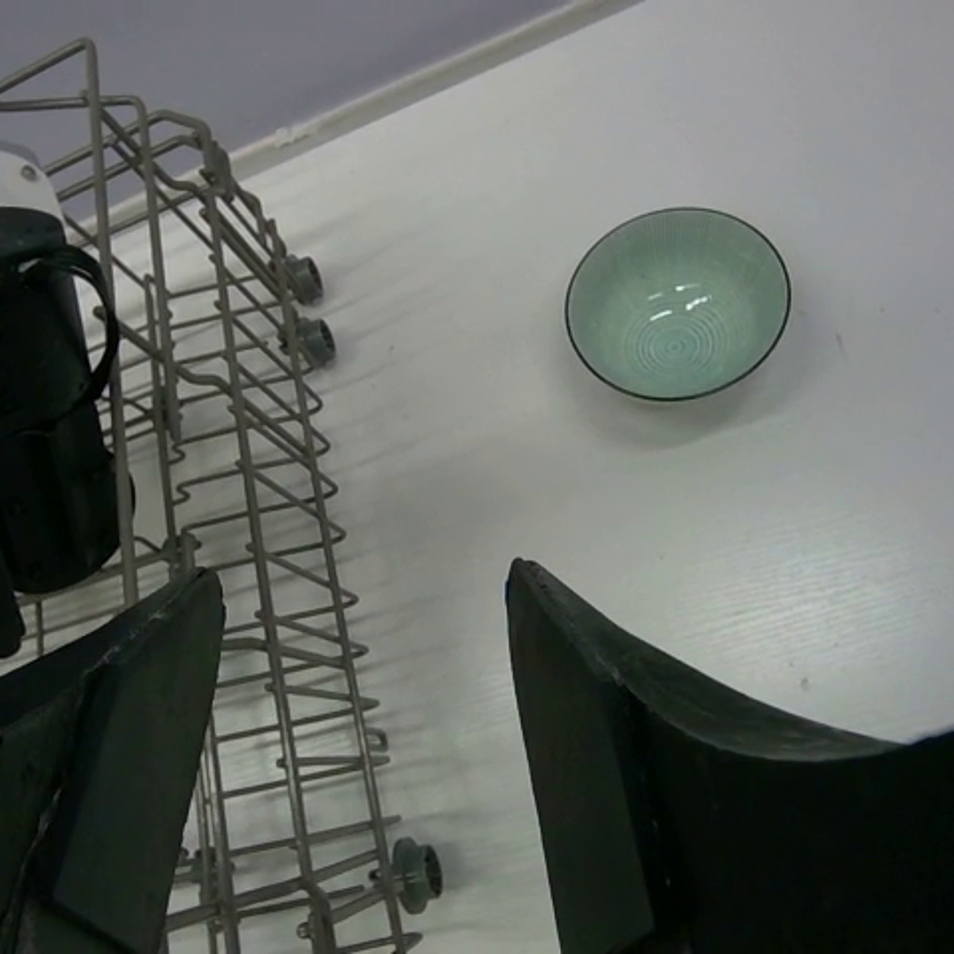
- forward distance from the fingertips along the gripper's pointing direction to the teal bowl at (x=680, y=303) (inches): 11.4
- lateral correction for the teal bowl (inches; positive means left): -6.9
